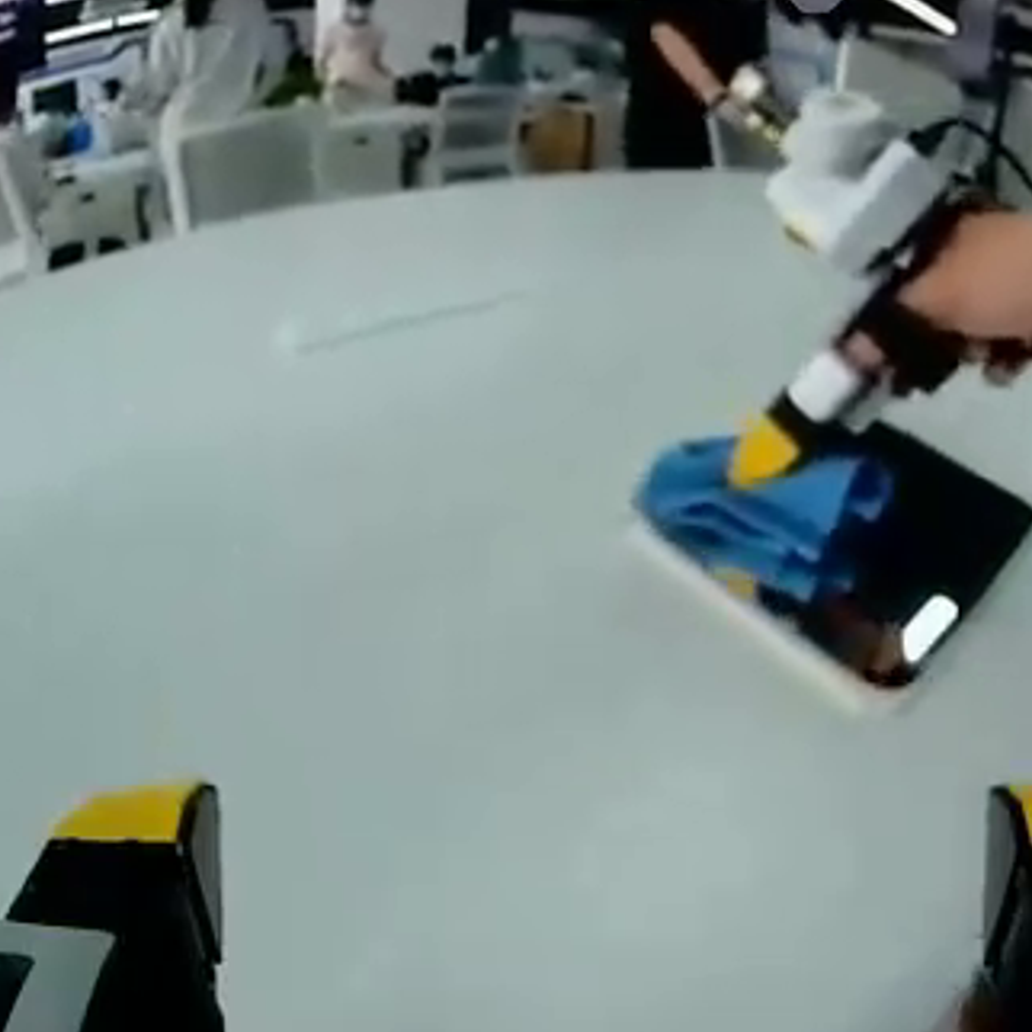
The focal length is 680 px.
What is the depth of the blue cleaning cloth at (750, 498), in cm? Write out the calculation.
True size ≈ 9.9 cm
Endpoints: (656, 463), (836, 531)
Apparent size = √((836 - 656)² + (531 - 463)²) = 192 px
Depth = focal length · true size / apparent size = 680 · 9.9 / 192 = 35.1 cm
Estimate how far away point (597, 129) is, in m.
3.988
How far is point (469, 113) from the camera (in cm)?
289.8
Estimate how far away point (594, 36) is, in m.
4.566
